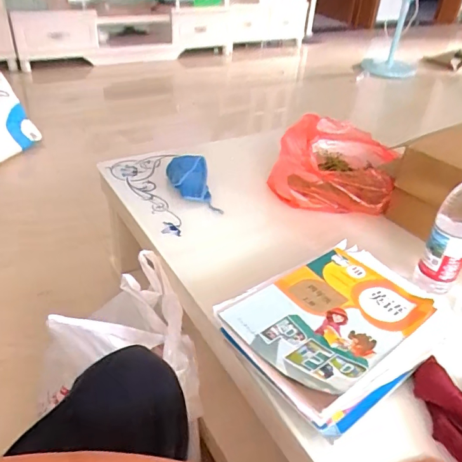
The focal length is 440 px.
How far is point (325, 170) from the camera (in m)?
0.876
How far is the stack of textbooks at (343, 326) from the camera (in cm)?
61.6
